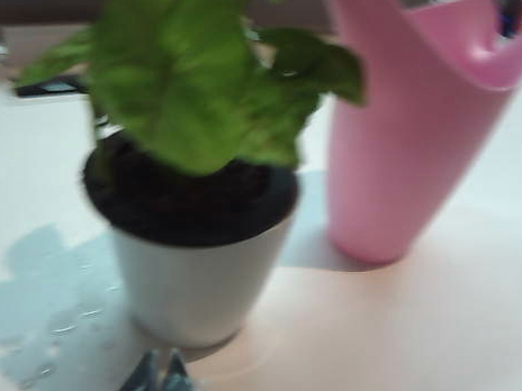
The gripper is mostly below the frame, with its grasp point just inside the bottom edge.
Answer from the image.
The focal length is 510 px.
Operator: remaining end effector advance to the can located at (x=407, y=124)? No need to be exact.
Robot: 10 in.
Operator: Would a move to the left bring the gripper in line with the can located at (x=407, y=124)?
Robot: no
